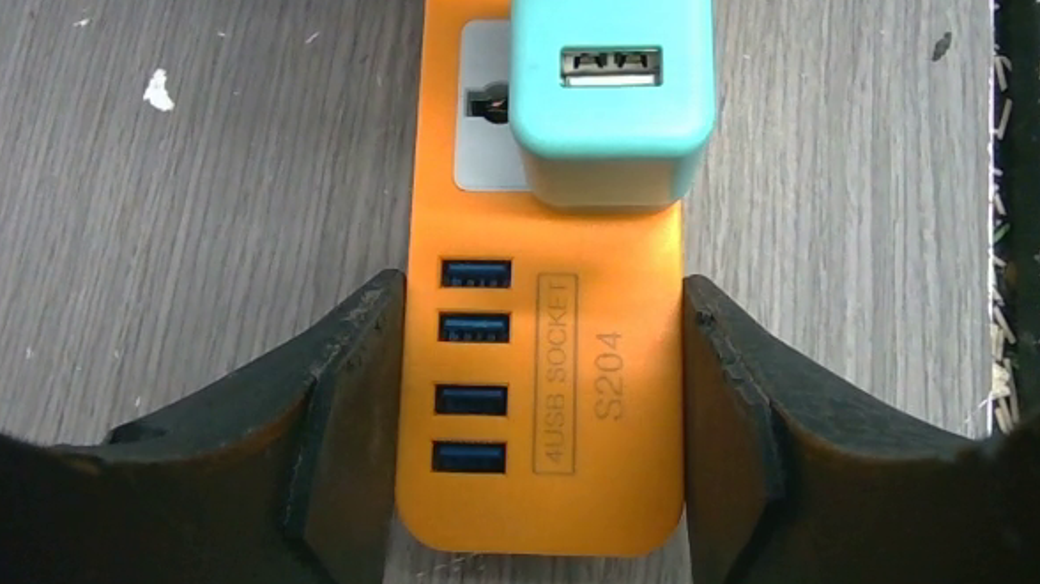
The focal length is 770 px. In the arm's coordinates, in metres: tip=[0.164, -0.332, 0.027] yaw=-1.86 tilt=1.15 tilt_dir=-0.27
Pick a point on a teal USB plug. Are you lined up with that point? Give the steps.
Teal USB plug: pixel (609, 38)
Going straight down, the gripper lands at: (536, 293)
Gap right in the picture ≈ 0.013 m
Gap up in the picture ≈ 0.020 m
Picture right, in the arm's axes = (cos(yaw), sin(yaw)) = (cos(-1.86), sin(-1.86)) = (-0.285, -0.958)
Picture up, in the arm's axes = (-sin(yaw), cos(yaw)) = (0.958, -0.285)
Move = gap right × picture right + gap up × picture up = 0.013 × (-0.285, -0.958) + 0.020 × (0.958, -0.285) = (0.015, -0.018) m
New position = tip + move = (0.164, -0.332) + (0.015, -0.018) = (0.179, -0.350) m
Distance to move = √(0.015² + (-0.018)²) = 0.023 m
Lined up (within 0.02 m)? 0.023 ≥ 0.02, so no
